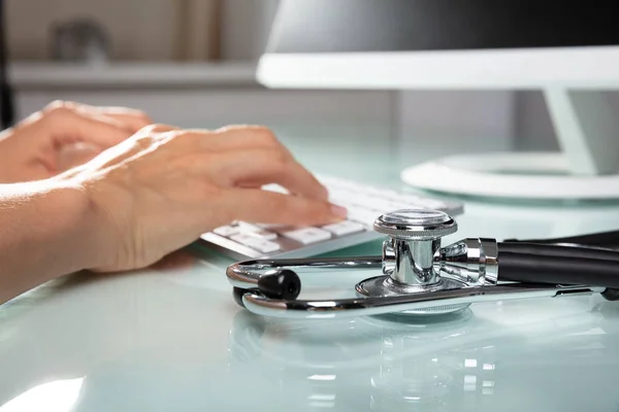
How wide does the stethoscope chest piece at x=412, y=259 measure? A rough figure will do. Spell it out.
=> Four centimetres
